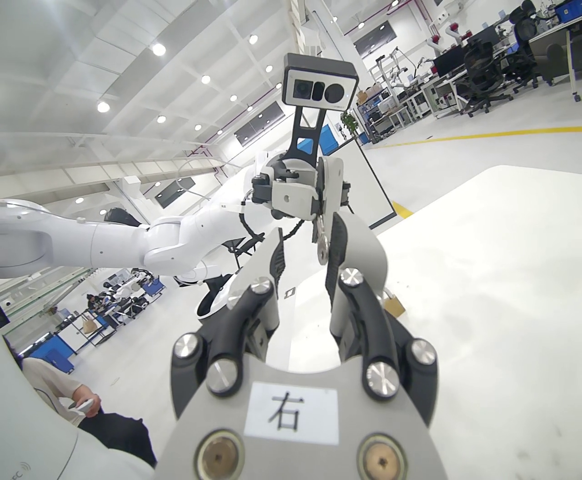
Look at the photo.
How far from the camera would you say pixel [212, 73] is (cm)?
approximately 497.9 centimetres
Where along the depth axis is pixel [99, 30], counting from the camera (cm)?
approximately 273.5 centimetres
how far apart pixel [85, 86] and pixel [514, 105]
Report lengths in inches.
approximately 258.8 inches
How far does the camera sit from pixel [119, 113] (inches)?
approximately 168.1 inches
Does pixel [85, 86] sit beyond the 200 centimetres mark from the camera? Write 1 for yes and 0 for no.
1
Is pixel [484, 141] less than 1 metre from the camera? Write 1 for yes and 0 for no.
0
